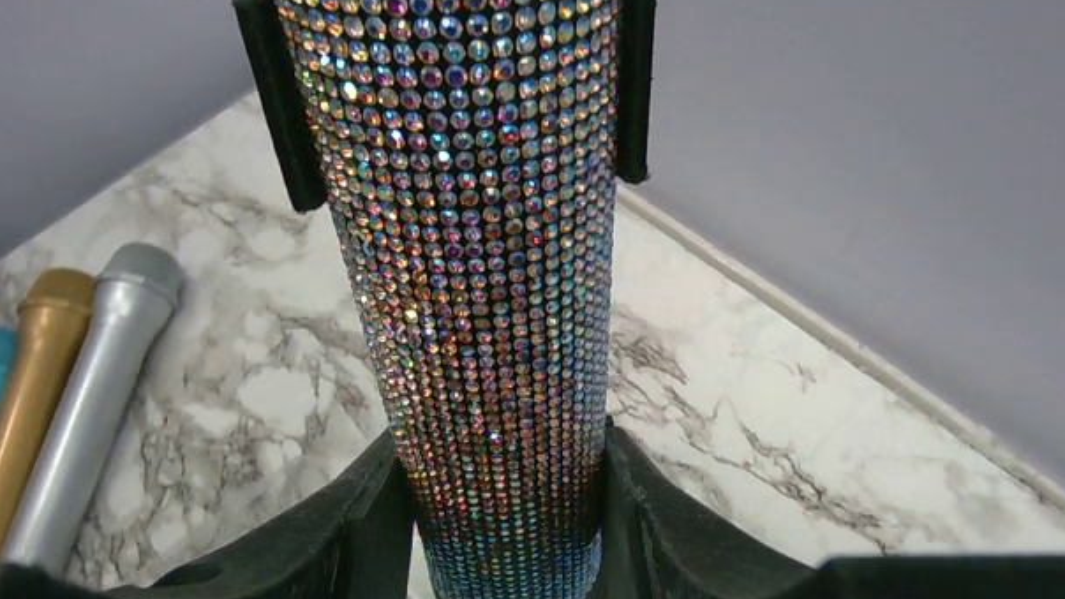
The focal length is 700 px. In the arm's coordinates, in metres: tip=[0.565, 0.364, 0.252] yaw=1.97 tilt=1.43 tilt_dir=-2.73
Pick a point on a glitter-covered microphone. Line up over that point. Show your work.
Glitter-covered microphone: at (438, 59)
Spot straight below the gripper: (510, 440)
Gap right in the image: about 0.008 m, after correcting for the viewing angle (in raw pixels, the point is left of the landing spot)
Gap up in the image: about -0.005 m, after correcting for the viewing angle (in raw pixels, the point is above the landing spot)
Image right, in the arm's axes = (cos(yaw), sin(yaw)) = (cos(1.97), sin(1.97)) = (-0.389, 0.921)
Image up, in the arm's axes = (-sin(yaw), cos(yaw)) = (-0.921, -0.389)
Move = gap right * image right + gap up * image up = 0.008 * (-0.389, 0.921) + (-0.005) * (-0.921, -0.389) = (0.001, 0.009) m
New position = tip + move = (0.565, 0.364) + (0.001, 0.009) = (0.566, 0.373) m
Distance to move = sqrt(0.001^2 + 0.009^2) = 0.009 m
Lined up already (within 0.02 m)? 0.009 < 0.02, so yes
